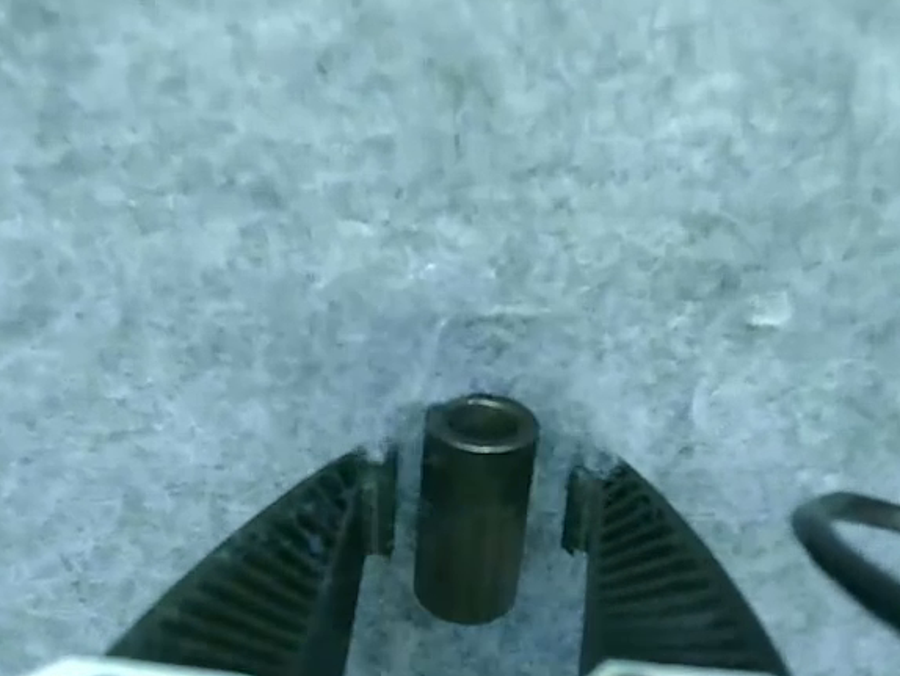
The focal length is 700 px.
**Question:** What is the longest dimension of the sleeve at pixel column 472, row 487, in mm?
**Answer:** 39 millimeters

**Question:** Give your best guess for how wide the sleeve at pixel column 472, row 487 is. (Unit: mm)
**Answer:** 18 millimeters

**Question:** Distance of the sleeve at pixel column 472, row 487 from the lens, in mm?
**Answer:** 108 millimeters

